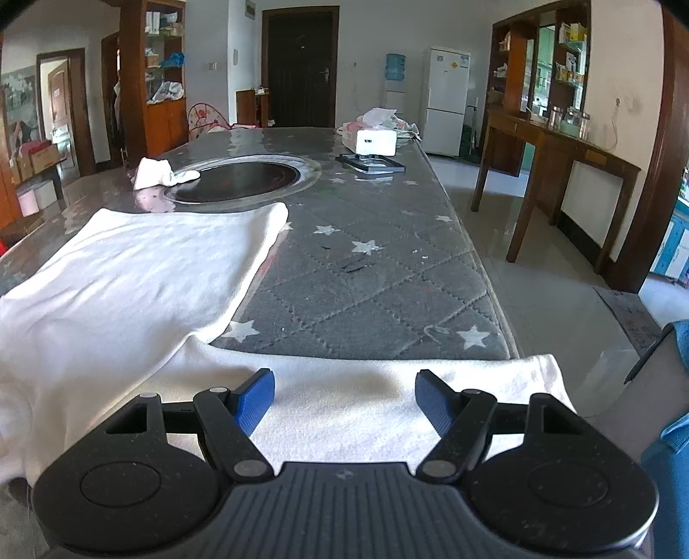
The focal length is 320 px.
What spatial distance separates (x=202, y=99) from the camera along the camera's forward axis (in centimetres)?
297.9

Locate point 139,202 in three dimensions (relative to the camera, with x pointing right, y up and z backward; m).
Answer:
(-0.317, 0.147, -0.406)

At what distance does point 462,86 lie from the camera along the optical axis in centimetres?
305.6

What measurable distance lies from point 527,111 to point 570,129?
78.70 inches

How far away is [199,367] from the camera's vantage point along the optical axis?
16.0 cm

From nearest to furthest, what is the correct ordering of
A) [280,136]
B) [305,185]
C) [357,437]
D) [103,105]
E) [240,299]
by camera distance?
1. [357,437]
2. [240,299]
3. [305,185]
4. [280,136]
5. [103,105]

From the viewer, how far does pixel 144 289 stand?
0.23m

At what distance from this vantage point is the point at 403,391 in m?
0.17

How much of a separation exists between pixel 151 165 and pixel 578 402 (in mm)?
1403

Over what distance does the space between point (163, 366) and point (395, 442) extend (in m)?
0.13

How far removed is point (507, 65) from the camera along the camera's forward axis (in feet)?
9.01

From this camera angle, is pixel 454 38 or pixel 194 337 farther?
pixel 454 38

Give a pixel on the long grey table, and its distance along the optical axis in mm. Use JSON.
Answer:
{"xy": [379, 267], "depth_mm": 273}

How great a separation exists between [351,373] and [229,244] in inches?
7.23

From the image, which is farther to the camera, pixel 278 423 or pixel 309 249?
pixel 309 249

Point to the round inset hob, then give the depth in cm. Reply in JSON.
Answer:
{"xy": [241, 179], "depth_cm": 48.0}

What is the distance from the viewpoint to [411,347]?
0.20 metres

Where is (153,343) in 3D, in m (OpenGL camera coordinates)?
(-0.123, -0.030, -0.179)

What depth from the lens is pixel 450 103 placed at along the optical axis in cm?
321.9
